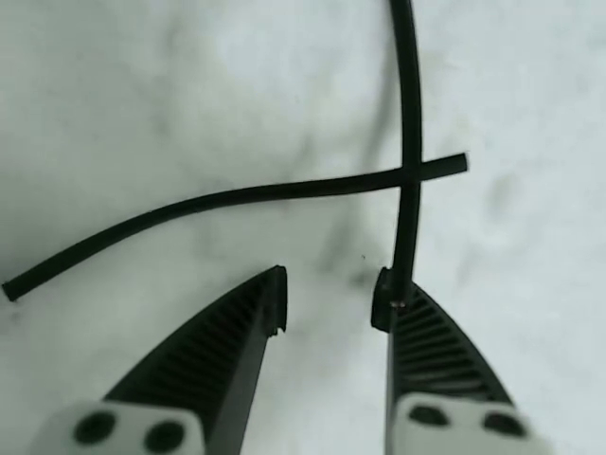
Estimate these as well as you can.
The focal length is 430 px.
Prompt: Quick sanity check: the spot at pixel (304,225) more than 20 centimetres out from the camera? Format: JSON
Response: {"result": false}

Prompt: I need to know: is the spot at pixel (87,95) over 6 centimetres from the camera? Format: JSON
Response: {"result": true}

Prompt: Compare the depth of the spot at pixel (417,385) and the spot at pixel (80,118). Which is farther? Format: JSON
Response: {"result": "spot at pixel (80,118)"}

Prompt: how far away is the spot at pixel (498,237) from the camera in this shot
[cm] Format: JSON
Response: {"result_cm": 12.4}

